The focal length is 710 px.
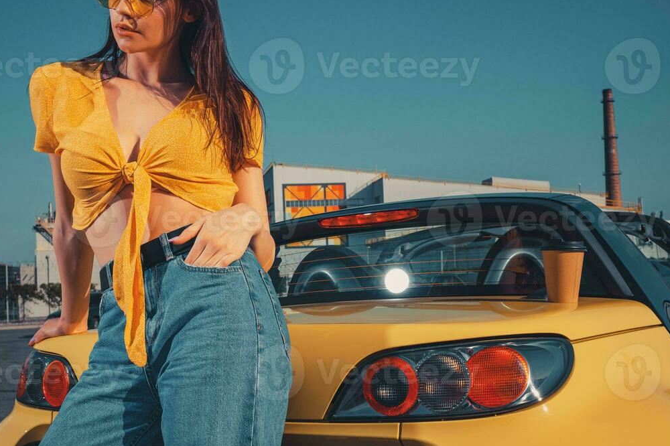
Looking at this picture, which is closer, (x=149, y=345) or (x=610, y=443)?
(x=149, y=345)

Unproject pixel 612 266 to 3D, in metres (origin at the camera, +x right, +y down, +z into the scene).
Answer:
(0.78, 0.12, 2.03)

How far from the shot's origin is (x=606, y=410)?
1493 mm

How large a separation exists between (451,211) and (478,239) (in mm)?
384

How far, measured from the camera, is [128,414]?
1.27m

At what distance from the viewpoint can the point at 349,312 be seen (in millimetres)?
1878

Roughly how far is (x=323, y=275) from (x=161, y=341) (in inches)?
57.4

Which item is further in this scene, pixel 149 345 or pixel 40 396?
pixel 40 396

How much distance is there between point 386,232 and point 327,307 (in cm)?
54

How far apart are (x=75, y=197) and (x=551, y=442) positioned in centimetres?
105

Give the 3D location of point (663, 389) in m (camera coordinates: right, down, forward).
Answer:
(0.79, 0.40, 1.72)

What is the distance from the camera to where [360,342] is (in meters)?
1.53

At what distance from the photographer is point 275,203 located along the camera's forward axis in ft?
145

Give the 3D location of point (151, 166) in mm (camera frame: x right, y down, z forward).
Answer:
(-330, -101, 1278)

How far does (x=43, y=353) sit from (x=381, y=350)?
3.08ft

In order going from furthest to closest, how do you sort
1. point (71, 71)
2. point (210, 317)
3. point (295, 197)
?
point (295, 197) > point (71, 71) > point (210, 317)

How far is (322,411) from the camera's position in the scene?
1.52 metres

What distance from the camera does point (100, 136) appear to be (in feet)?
4.26

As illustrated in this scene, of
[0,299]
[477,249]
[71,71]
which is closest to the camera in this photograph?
[71,71]

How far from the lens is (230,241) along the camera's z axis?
48.7 inches

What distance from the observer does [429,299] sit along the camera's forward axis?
216 cm

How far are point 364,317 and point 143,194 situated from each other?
677 millimetres

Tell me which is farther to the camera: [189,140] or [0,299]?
[0,299]
